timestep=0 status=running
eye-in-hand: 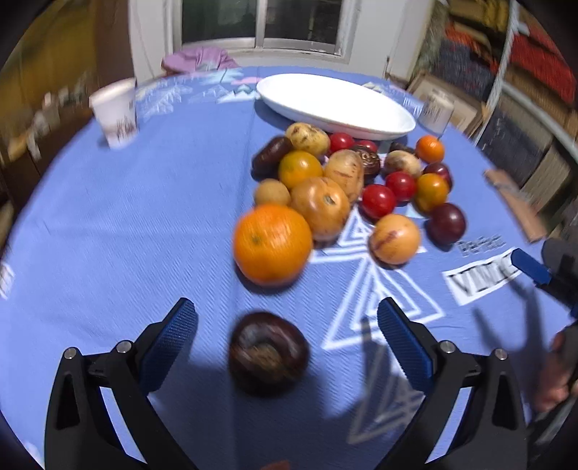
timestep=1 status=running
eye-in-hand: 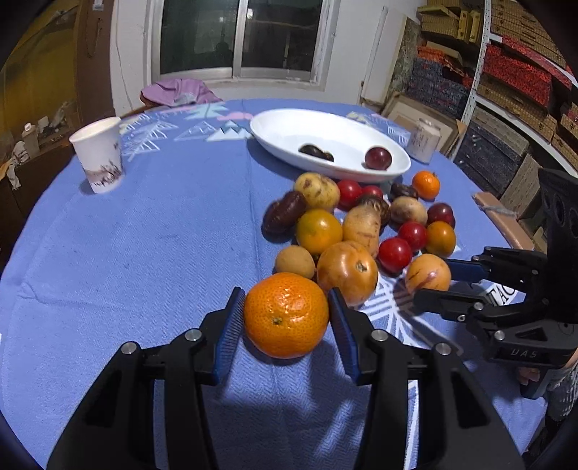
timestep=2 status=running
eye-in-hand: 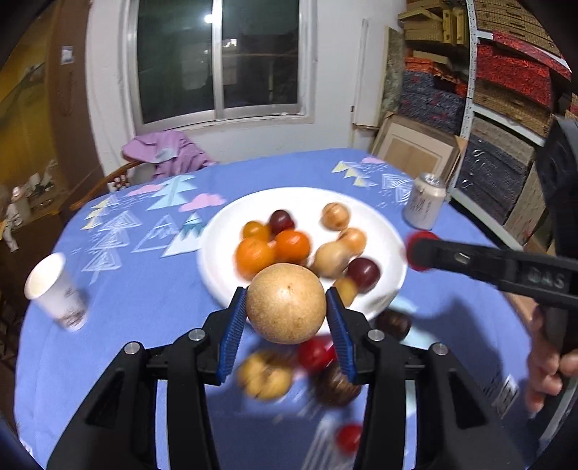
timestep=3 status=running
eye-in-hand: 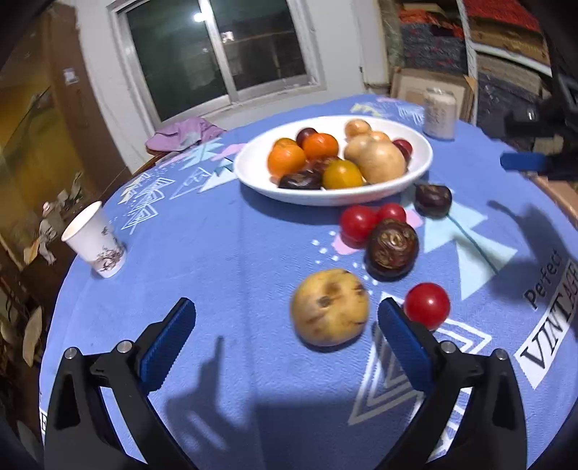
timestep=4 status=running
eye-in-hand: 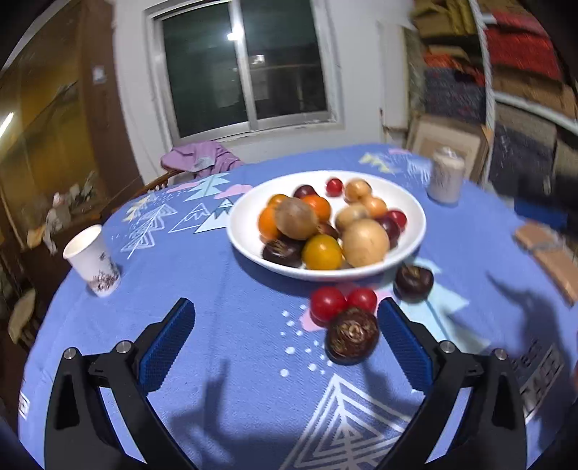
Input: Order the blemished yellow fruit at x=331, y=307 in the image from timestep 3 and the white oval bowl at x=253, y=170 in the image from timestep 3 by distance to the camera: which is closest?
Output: the blemished yellow fruit
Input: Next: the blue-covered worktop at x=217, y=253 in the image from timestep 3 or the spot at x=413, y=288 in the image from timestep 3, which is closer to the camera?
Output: the spot at x=413, y=288 in the image from timestep 3
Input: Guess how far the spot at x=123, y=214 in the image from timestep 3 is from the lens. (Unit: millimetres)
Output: 347 millimetres
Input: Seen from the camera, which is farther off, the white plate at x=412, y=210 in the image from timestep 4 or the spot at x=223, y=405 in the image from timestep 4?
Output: the white plate at x=412, y=210 in the image from timestep 4
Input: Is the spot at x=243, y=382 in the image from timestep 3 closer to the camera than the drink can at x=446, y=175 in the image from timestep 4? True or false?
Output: true
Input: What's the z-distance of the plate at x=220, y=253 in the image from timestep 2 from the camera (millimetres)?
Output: 270 millimetres
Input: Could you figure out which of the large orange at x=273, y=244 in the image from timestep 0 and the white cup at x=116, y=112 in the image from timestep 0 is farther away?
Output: the white cup
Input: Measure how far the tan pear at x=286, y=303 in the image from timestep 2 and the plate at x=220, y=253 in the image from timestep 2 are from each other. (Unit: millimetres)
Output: 187 millimetres
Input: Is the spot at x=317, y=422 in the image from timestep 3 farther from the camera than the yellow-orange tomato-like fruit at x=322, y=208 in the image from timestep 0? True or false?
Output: false
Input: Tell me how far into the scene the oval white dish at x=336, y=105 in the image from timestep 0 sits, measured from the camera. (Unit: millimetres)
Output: 328 millimetres
